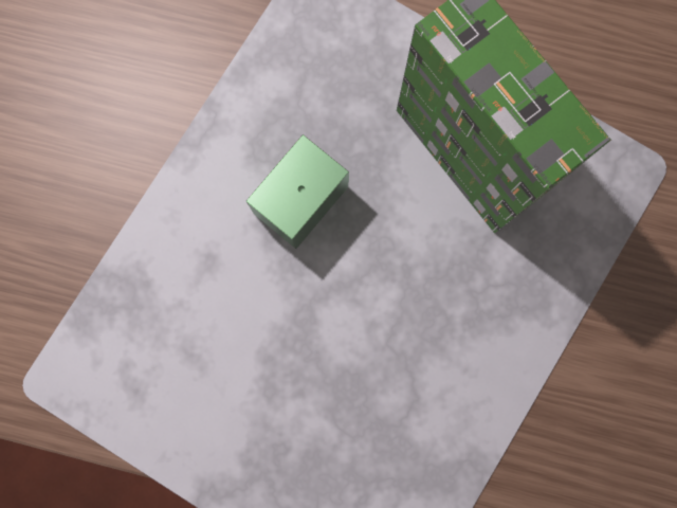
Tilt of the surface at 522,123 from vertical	90°
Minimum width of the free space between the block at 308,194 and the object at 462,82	0.065 m
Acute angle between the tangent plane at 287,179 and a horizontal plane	0°
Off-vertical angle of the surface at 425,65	0°
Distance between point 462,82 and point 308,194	0.153 m
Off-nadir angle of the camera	7°
